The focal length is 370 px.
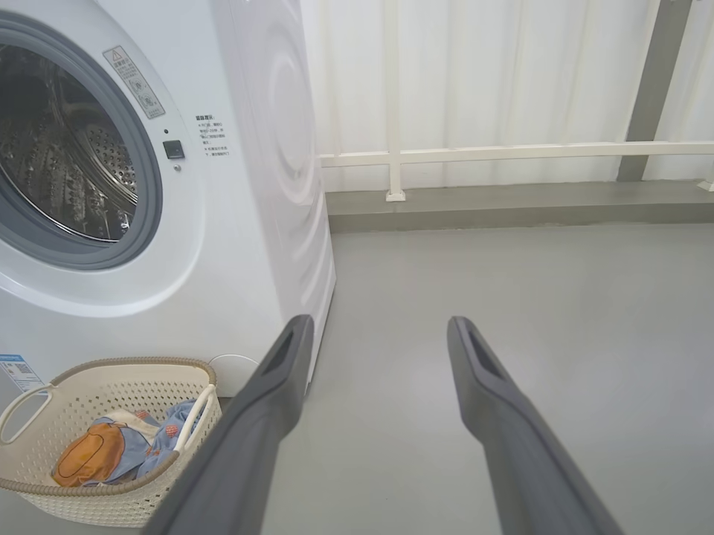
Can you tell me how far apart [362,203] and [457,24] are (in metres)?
0.648

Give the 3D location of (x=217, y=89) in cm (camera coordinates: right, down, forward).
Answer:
(-15.7, -19.9, 42.9)

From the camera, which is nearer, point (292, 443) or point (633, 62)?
point (292, 443)

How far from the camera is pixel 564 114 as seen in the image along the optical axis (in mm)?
1264

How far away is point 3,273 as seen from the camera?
604mm

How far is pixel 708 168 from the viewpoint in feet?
4.326

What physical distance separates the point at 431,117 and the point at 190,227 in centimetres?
105.1

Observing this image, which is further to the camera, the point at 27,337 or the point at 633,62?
the point at 633,62

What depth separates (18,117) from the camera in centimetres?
65.7

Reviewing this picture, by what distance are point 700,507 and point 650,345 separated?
0.362 meters

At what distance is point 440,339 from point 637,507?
44.8cm

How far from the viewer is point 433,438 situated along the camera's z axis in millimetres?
601

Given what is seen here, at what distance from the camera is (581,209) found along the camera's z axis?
124.8 centimetres

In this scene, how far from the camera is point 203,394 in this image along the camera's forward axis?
1.722 ft

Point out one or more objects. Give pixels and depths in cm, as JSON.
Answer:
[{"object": "cream basket", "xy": [42, 415], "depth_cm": 56.9}, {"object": "white railing", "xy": [563, 152], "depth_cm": 129.0}, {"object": "clothes", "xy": [109, 453], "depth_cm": 55.2}, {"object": "raised grey kerb", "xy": [563, 204], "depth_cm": 127.1}, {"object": "white washing machine", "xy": [243, 224], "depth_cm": 50.5}]

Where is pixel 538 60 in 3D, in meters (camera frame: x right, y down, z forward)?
(0.588, -0.671, 1.202)

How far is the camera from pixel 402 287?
102.2cm

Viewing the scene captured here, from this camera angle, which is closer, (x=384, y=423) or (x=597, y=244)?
(x=384, y=423)
